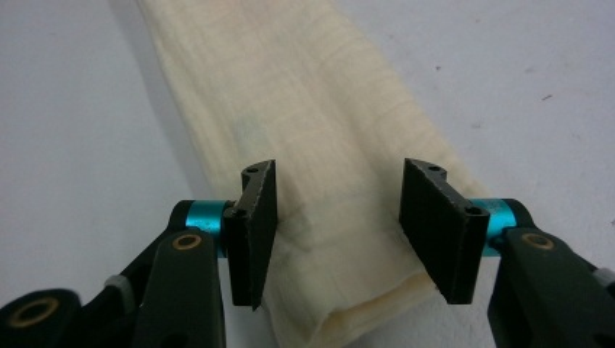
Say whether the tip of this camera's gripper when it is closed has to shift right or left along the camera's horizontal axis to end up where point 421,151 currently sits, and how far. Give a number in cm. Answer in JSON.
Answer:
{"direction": "right", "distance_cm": 2.9}

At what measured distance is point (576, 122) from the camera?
0.122m

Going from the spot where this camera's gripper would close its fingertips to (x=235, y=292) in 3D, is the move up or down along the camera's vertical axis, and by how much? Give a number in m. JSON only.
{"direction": "down", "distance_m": 0.020}

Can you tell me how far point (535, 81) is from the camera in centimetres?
13.1

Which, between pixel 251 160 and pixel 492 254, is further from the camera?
pixel 251 160

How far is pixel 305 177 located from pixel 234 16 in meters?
0.106

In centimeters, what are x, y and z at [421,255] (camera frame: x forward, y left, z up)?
(8.4, -3.0, -2.2)

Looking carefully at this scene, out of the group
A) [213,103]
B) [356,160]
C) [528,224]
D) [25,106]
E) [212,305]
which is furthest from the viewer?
[25,106]

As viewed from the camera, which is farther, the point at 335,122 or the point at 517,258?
the point at 335,122

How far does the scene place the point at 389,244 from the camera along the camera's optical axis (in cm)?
9.3

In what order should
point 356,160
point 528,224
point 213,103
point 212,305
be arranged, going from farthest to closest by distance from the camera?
point 213,103 → point 356,160 → point 528,224 → point 212,305

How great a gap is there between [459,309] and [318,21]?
13.3cm

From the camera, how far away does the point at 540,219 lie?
108 millimetres

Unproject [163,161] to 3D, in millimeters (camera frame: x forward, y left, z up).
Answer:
(131, 60, 5)

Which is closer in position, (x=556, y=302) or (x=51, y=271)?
(x=556, y=302)

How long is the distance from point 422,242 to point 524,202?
0.055m

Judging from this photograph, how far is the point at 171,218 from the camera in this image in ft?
0.246

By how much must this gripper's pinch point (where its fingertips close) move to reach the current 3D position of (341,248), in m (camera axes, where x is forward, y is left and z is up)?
(-0.020, -0.001, -0.016)

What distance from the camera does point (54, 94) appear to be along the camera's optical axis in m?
0.152

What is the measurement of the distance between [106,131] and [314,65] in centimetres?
9.7

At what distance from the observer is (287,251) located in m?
0.094

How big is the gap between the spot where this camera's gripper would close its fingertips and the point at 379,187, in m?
0.018

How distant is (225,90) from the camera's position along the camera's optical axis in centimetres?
13.1

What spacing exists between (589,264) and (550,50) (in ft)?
0.386

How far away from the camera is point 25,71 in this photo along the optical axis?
0.161 m

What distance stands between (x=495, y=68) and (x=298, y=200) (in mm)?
106

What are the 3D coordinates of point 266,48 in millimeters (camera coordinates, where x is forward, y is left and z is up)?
(145, 19, 58)
